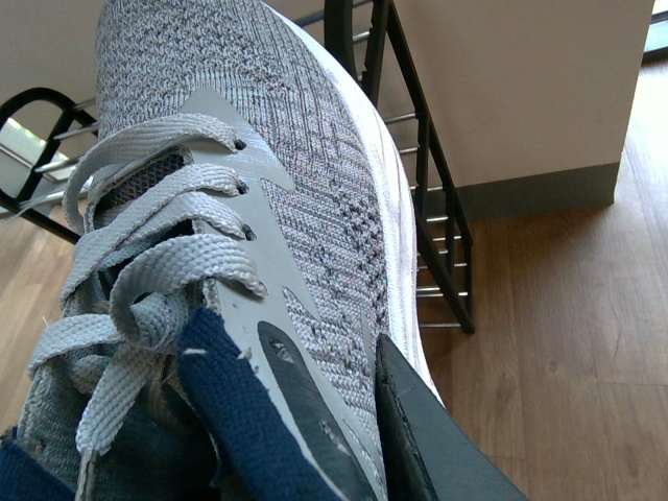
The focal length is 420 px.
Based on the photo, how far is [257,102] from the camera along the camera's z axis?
11.0cm

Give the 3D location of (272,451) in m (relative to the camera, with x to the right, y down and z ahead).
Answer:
(-0.008, 0.027, 0.057)

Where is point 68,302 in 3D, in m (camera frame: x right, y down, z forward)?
(-0.057, 0.010, 0.089)

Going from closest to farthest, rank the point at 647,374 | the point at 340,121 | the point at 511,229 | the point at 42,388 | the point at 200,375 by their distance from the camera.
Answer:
the point at 200,375 → the point at 42,388 → the point at 340,121 → the point at 647,374 → the point at 511,229

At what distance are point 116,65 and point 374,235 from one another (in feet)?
0.323

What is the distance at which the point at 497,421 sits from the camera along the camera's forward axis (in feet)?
1.946

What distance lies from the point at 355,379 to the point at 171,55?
10.7 centimetres

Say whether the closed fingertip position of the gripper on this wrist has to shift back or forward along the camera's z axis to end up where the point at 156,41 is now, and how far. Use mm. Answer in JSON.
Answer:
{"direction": "forward", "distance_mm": 25}

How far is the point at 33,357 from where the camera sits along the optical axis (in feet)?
0.273

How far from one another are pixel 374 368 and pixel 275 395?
0.026 metres

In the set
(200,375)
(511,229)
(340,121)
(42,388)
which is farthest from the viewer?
(511,229)

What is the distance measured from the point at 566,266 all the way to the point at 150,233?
68.7 centimetres

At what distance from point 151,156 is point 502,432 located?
628mm

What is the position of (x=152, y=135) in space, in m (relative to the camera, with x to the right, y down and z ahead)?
(-0.041, -0.027, 0.094)

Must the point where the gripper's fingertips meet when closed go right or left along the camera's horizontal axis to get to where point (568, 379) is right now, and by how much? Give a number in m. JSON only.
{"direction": "right", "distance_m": 0.320}

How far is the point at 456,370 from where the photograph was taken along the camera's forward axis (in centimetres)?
63.8

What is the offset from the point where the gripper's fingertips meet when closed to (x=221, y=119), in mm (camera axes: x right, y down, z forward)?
(-37, -57, 6)

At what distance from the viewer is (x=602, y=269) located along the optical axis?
617mm

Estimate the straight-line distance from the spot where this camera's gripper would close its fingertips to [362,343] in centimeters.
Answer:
1.7

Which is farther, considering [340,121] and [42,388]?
[340,121]

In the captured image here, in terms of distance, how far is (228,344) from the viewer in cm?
6.1

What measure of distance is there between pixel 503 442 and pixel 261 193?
0.619 metres

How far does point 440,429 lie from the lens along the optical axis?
0.222 ft

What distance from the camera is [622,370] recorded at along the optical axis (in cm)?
55.6

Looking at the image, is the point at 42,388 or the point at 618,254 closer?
the point at 42,388

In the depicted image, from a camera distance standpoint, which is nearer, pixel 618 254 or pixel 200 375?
pixel 200 375

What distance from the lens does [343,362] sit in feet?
0.251
